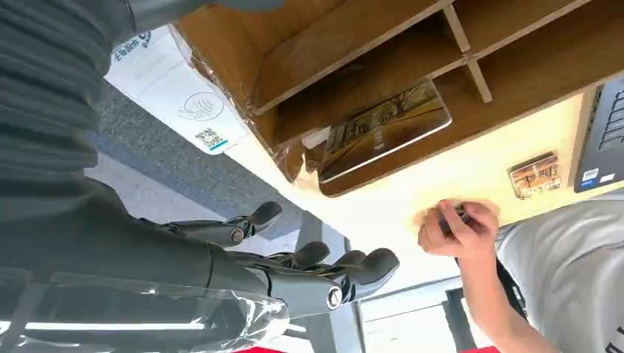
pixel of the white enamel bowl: white enamel bowl not found
